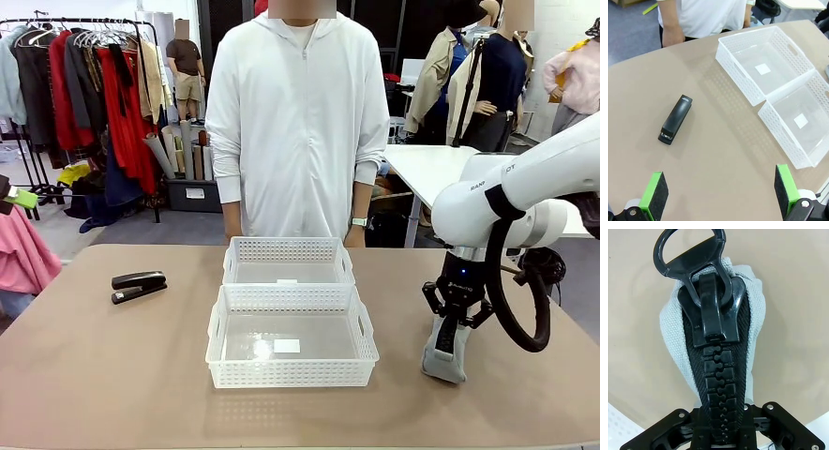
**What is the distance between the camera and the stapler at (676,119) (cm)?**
41.3 centimeters

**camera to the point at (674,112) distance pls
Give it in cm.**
42.4 centimeters

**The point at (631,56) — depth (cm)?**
159.6 centimeters

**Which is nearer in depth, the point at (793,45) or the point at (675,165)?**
The point at (675,165)

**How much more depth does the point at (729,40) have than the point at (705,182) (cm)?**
15.4 centimeters

